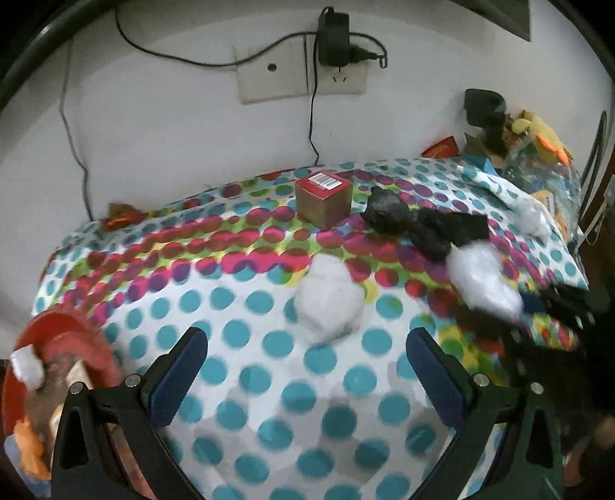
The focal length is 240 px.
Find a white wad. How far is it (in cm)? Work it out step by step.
Position in the image: (329, 297)
Edge pixels: (295, 307), (360, 285)
Size in the image = √((360 − 295)² + (307 − 285)²) = 69 px
Real size ≈ 5.1 cm
Depth = focal length × real size / size in the image = 240 × 5.1 / 69 = 17.7 cm
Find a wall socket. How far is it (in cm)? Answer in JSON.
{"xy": [300, 73], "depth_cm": 22.6}
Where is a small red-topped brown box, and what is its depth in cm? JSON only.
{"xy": [323, 202], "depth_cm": 22.2}
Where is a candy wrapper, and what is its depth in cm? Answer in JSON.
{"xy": [121, 220], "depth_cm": 27.5}
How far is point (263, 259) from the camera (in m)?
0.231
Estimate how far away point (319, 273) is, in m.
0.183
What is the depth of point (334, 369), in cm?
16.1
